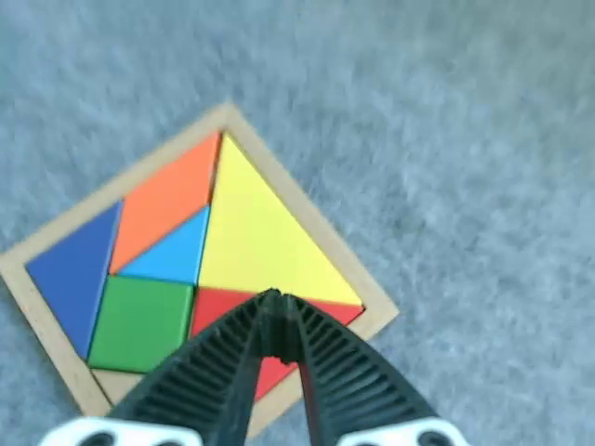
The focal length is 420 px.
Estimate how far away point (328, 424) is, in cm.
7.8
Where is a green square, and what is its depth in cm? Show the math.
Position in the image: (140, 321)
Edge pixels: (135, 371), (147, 279)
Apparent size = √((147 − 135)² + (371 − 279)²) = 93 px
True size ≈ 3.5 cm
Distance = focal length × true size ÷ apparent size = 420 × 3.5 ÷ 93 = 15.8 cm
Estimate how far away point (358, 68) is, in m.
0.208
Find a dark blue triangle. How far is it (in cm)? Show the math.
Position in the image: (75, 270)
Edge pixels: (27, 262), (104, 280)
Apparent size = √((104 − 27)² + (280 − 262)²) = 79 px
True size ≈ 3.3 cm
Distance = focal length × true size ÷ apparent size = 420 × 3.3 ÷ 79 = 17.5 cm
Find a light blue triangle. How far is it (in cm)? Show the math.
Position in the image: (173, 255)
Edge pixels: (161, 238), (194, 282)
Apparent size = √((194 − 161)² + (282 − 238)²) = 55 px
True size ≈ 2.3 cm
Distance = focal length × true size ÷ apparent size = 420 × 2.3 ÷ 55 = 17.6 cm
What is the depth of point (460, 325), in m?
0.177
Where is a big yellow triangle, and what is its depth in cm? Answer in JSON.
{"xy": [251, 232], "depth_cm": 17.6}
